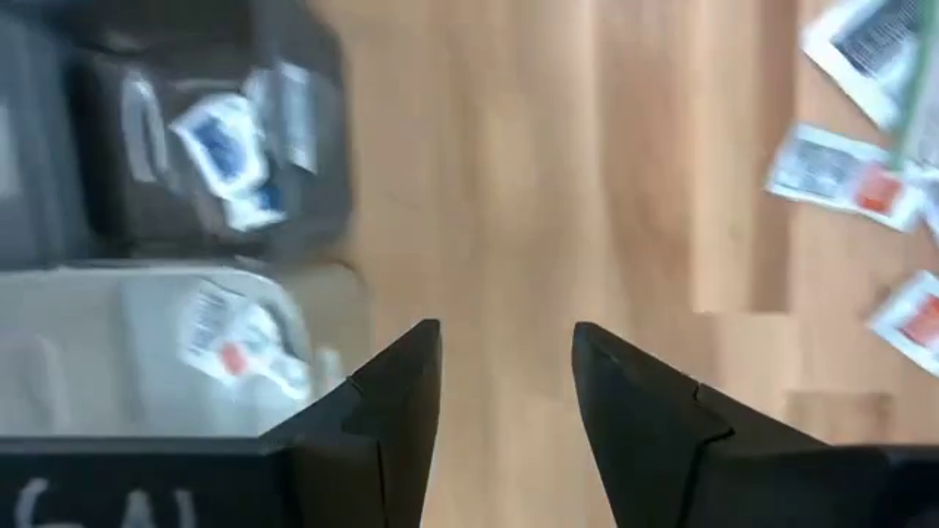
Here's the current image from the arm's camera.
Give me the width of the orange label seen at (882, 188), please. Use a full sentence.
The breadth of the orange label seen at (882, 188) is about 1.6cm.
